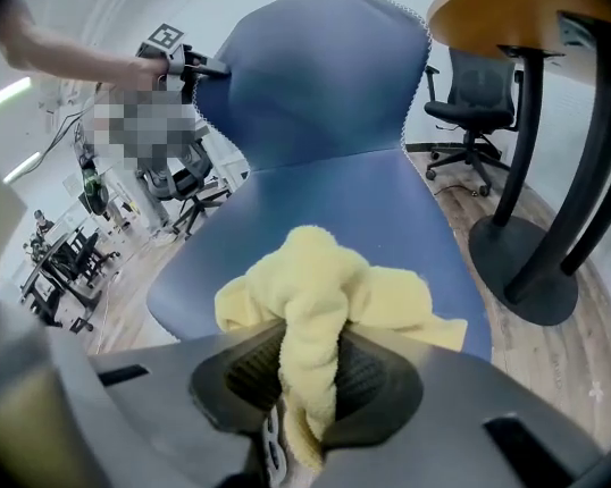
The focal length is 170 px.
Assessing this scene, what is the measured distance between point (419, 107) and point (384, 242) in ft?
5.164

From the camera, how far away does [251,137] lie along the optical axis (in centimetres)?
34.2

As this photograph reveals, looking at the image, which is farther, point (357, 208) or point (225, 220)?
point (225, 220)

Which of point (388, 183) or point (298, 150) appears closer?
point (388, 183)

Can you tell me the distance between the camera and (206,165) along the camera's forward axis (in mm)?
1089

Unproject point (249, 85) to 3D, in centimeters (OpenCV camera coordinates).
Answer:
(-11.7, -31.7, 26.0)

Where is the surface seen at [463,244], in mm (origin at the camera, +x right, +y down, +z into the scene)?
(636, 11, 539)

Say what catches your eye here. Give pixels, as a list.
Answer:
- yellow cloth (319, 289)

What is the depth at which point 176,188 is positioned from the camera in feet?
3.189

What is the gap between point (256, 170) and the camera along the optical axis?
16.13 inches

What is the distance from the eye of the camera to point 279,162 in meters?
0.375

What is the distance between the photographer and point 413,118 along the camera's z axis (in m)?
1.045

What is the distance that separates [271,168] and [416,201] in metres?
0.328

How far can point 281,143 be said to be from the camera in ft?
1.118

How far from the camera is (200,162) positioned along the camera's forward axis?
105.6 cm

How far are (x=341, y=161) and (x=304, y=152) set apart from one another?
0.280 ft

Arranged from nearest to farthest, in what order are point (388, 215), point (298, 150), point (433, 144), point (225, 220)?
point (388, 215)
point (225, 220)
point (298, 150)
point (433, 144)

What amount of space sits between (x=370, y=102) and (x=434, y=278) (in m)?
0.309
